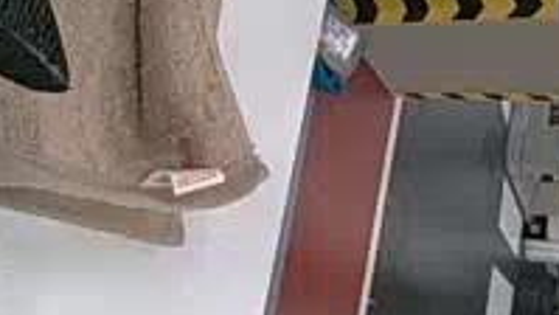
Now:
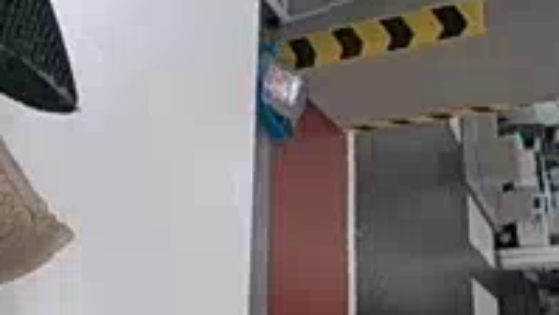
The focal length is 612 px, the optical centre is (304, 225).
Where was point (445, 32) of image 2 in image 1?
[517, 10]
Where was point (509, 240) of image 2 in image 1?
[538, 232]
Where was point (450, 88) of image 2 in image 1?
[511, 67]
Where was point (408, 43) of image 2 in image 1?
[476, 16]
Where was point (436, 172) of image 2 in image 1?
[479, 153]
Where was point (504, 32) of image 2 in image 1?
out of view
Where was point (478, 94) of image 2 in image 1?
[539, 80]
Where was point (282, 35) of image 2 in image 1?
out of view
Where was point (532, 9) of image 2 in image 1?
out of view
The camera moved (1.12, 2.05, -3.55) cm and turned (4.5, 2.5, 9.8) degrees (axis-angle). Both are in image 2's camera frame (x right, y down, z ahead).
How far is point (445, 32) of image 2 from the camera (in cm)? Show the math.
Match in image 1: (517, 10)
Lens distortion: small
Corrected for the turn = (517, 10) rotated by (-4.5, -2.5, -9.8) degrees = (449, 35)
Parallax in x = 449 - 445 = 4 px, too small to triangulate
Estimated depth ≈ 213.0 cm
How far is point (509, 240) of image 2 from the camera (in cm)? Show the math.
Match in image 1: (538, 232)
Lens distortion: small
Corrected for the turn = (538, 232) rotated by (-4.5, -2.5, -9.8) degrees = (510, 242)
Parallax in y = 242 - 240 = 2 px, too small to triangulate
Estimated depth ≈ 892.3 cm
